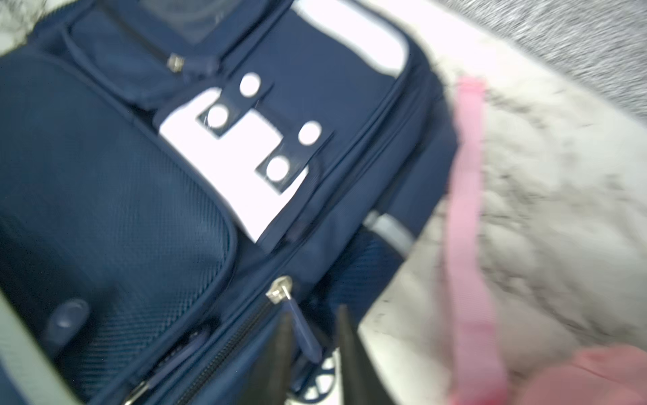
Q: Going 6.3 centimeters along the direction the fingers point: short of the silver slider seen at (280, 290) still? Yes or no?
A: No
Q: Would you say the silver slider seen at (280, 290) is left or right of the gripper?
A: Left
